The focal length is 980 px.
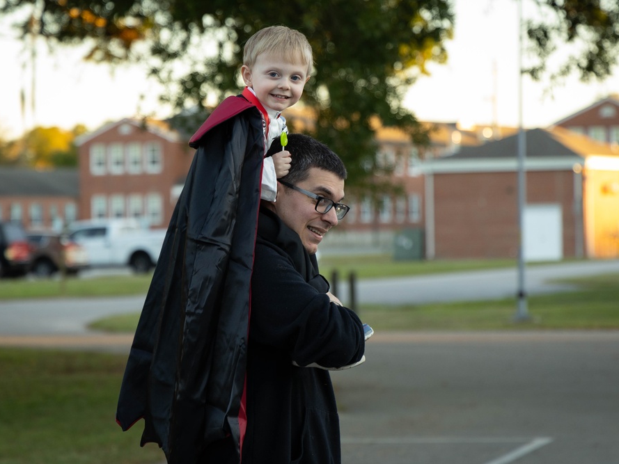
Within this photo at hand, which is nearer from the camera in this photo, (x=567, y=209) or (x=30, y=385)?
(x=30, y=385)

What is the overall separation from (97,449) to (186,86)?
185 inches

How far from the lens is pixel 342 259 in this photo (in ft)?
151

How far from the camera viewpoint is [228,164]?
2548 mm

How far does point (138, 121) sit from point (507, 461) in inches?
277

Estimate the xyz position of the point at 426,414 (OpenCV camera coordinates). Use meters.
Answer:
(1.12, 1.76, 9.44)

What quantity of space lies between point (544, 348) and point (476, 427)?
581 cm

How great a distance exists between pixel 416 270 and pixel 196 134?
3335cm

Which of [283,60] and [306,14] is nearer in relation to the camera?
[283,60]

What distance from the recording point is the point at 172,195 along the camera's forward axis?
6622 centimetres

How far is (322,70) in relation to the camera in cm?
993

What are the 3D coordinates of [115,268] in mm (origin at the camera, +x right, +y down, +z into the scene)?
(-7343, 1373, 37305)

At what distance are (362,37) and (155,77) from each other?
2.81 meters

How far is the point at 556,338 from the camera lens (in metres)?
15.4

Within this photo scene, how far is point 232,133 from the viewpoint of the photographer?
8.45ft

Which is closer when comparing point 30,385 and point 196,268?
point 196,268

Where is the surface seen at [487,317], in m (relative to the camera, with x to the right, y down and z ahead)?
(3.41, 1.64, 18.86)

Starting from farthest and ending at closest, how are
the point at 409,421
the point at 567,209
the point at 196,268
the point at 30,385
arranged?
the point at 567,209, the point at 30,385, the point at 409,421, the point at 196,268

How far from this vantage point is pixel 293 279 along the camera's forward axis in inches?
104

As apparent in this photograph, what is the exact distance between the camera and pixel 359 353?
8.80ft

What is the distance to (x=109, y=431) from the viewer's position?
8.47 meters

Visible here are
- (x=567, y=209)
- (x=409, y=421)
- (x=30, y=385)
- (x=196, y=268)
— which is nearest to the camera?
(x=196, y=268)

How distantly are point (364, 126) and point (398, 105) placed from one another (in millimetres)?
981
